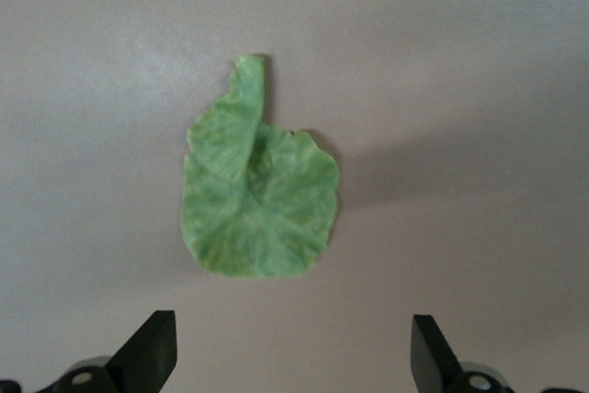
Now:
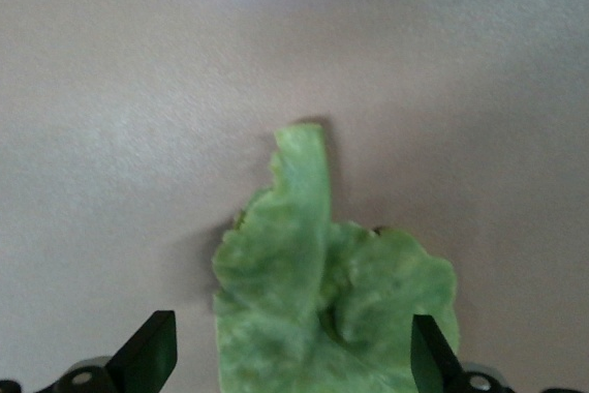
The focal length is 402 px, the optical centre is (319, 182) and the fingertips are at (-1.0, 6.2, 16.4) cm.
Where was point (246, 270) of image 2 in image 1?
[207, 143]
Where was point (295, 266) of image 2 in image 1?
[236, 144]
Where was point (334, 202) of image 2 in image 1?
[266, 109]
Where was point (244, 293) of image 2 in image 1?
[203, 158]
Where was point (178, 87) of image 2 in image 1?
[180, 21]
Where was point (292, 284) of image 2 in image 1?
[233, 156]
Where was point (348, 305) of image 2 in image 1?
[269, 180]
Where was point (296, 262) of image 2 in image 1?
[237, 141]
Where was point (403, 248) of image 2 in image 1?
[305, 143]
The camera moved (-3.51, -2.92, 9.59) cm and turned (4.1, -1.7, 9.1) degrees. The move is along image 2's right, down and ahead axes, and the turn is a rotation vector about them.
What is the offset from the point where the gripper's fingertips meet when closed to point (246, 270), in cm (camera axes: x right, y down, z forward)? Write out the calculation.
Match in image 1: (207, 143)
Lens distortion: small
Without the rotation = (207, 143) rotated by (-4.1, 1.7, -9.1) degrees = (218, 189)
Shift in y = 189 - 270 = -81 px
Pixels from centre = 189 - 182 = 7 px
Depth = (focal length · move down - pixels from centre · move ahead) / shift = (402 · (-2.92) - 7 · 9.59) / (-81) = (-1173.84 - 67.13) / (-81) = -1240.97 / (-81) = 15.3 cm
Right of the camera = (x - centre x) · depth / focal length = (246 - 319) · 15.3 / 402 = -2.8 cm
Down from the camera = (y - centre y) · depth / focal length = (270 - 182) · 15.3 / 402 = 3.3 cm
Offset = (right, down, depth) - fingertips = (-2.8, 3.3, 15.3) - (-1.0, 6.2, 16.4) = (-1.8, -2.9, -1.1) cm
Between the fingers? no
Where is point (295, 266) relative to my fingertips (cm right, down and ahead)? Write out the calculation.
Match in image 1: (236, 144)
Lens distortion: small
Without the rotation = (236, 144) rotated by (-4.1, 1.7, -9.1) degrees = (246, 185)
Shift in y = 185 - 266 = -81 px
Pixels from centre = 185 - 182 = 3 px
Depth = (focal length · move down - pixels from centre · move ahead) / shift = (402 · (-2.92) - 3 · 9.59) / (-81) = (-1173.84 - 28.77) / (-81) = -1202.61 / (-81) = 14.8 cm
Right of the camera = (x - centre x) · depth / focal length = (295 - 319) · 14.8 / 402 = -0.9 cm
Down from the camera = (y - centre y) · depth / focal length = (266 - 182) · 14.8 / 402 = 3.1 cm
Offset = (right, down, depth) - fingertips = (-0.9, 3.1, 14.8) - (-1.0, 6.2, 16.4) = (0.1, -3.1, -1.6) cm
Between the fingers? no
